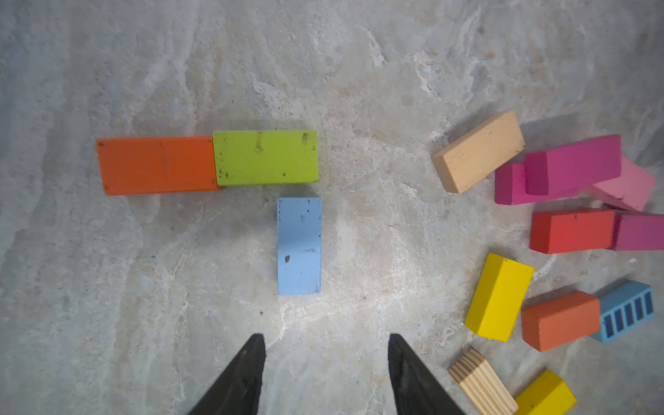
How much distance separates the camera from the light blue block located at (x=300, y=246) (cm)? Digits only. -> 15.0
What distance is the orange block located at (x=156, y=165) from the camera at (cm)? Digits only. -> 13.3
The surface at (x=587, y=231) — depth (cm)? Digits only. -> 18.3
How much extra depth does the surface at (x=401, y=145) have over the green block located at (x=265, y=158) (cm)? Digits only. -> 2.7
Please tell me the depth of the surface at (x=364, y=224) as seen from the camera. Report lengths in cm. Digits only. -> 17.1
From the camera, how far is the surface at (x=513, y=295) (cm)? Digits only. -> 18.1
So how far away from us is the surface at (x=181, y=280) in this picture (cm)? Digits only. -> 15.6
